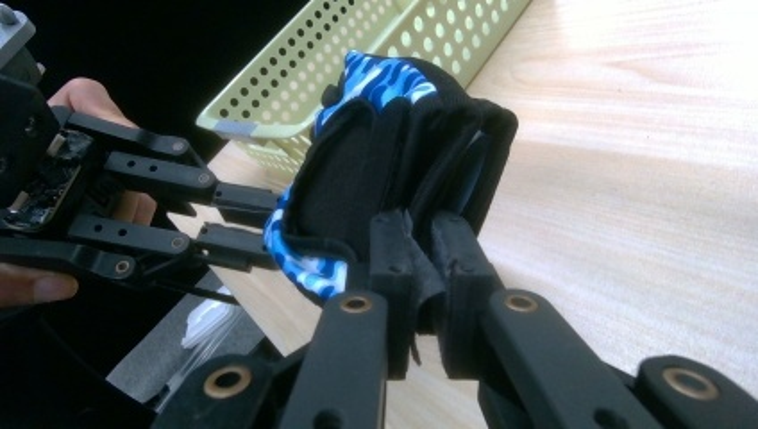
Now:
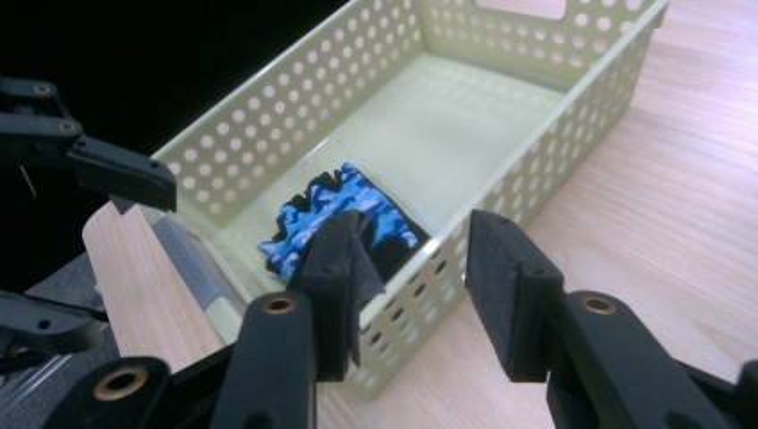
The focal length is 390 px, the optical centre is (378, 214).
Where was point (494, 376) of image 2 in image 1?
hidden
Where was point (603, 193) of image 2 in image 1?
[535, 29]
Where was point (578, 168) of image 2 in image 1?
[515, 24]
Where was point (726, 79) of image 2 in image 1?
out of view
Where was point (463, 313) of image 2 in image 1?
hidden
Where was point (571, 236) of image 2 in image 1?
[514, 60]
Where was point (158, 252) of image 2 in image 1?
hidden
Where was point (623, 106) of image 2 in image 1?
out of view
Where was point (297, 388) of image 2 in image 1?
on the gripper
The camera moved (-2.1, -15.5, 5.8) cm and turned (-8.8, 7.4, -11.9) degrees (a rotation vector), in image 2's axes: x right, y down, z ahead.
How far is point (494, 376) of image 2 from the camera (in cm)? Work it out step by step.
In image 1: hidden, so can't triangulate
Depth by eye ≈ 20.0 cm
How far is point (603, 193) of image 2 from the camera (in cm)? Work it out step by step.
In image 1: (535, 29)
Lens distortion: small
Corrected for the turn = (535, 29) rotated by (8.8, -7.4, 11.9) degrees = (531, -5)
Parallax in y = -5 - 193 = -198 px
Pixels from centre = -5 - 214 = -219 px
Depth = (focal length · move down - pixels from centre · move ahead) / parallax = (390 · (-15.5) - (-219) · 5.8) / (-198) = (-6045 - (-1270.2)) / (-198) = -4774.8 / (-198) = 24.1 cm
